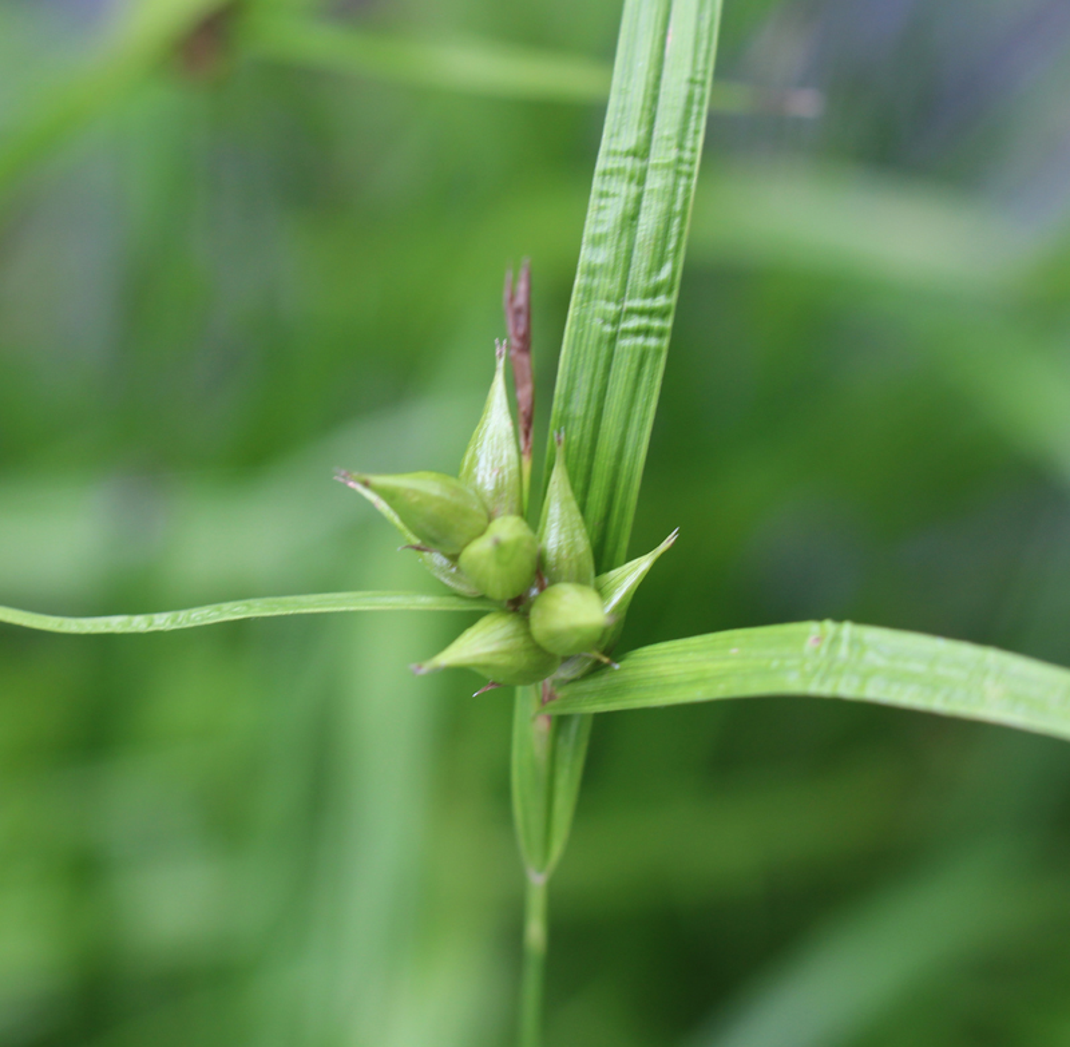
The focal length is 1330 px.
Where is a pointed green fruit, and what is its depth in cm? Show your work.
Pixel: (495, 451)
Opposite edges: (495, 515), (499, 342)
Size in the image = sqrt((499 - 495)**2 + (515 - 342)**2) = 173 px
Physical size ~ 1.2 cm
Distance = focal length * physical size / size in the image = 1330 * 1.2 / 173 = 9.2 cm
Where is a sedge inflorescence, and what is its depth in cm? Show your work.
Pixel: (510, 556)
Opposite edges: (456, 476), (585, 671)
Size in the image = sqrt((585 - 456)**2 + (671 - 476)**2) = 234 px
Physical size ~ 1.6 cm
Distance = focal length * physical size / size in the image = 1330 * 1.6 / 234 = 9.1 cm
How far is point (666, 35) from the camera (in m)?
0.10
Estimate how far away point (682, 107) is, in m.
0.10
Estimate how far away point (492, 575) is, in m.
0.09
